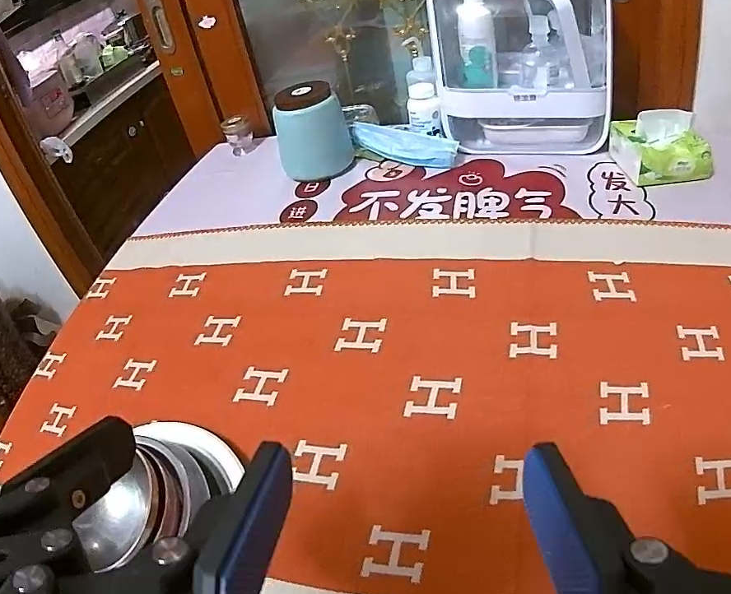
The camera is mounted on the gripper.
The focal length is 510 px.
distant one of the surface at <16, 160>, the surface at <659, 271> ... the surface at <16, 160>
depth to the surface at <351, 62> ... 85.7cm
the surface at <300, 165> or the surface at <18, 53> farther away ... the surface at <18, 53>
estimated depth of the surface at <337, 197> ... 72.2cm
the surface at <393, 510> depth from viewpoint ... 37.1cm
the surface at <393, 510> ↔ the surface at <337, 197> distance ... 47.4cm
